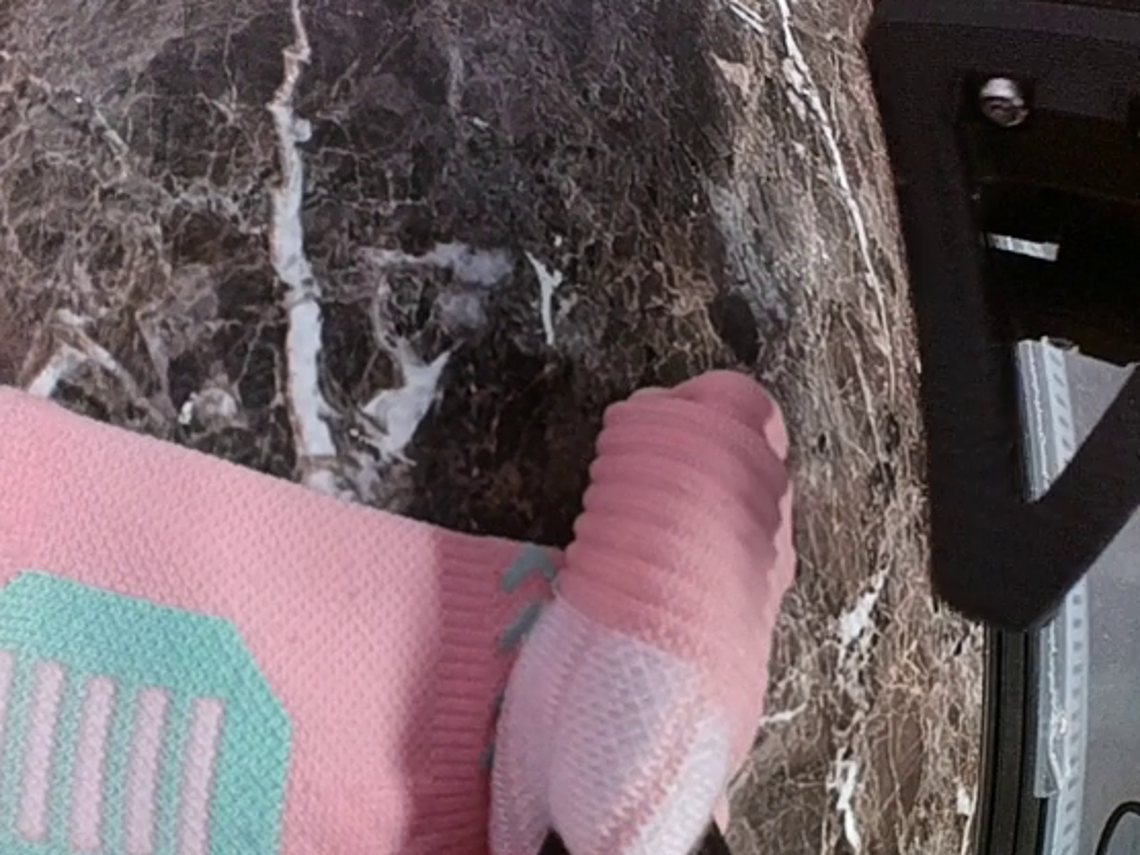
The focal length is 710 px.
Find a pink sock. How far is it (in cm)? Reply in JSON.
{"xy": [638, 683], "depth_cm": 8.0}
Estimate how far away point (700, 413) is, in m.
0.10
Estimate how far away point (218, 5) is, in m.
0.09
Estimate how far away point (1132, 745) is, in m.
0.35
